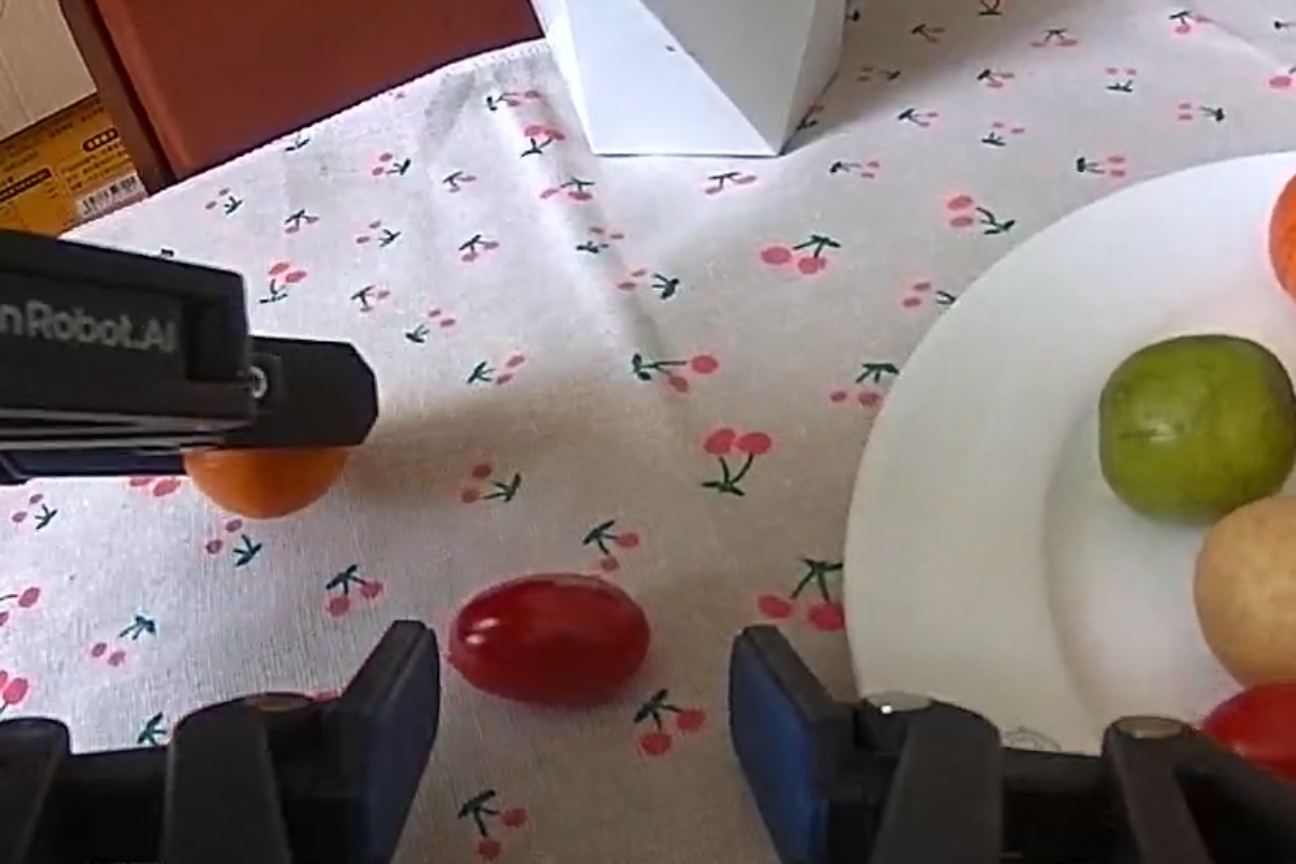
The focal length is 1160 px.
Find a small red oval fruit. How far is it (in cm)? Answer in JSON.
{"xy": [551, 641], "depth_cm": 17.2}
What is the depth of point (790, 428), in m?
0.21
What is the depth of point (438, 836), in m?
0.16
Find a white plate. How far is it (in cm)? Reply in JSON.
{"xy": [1008, 585], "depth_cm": 16.2}
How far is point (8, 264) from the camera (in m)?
0.11
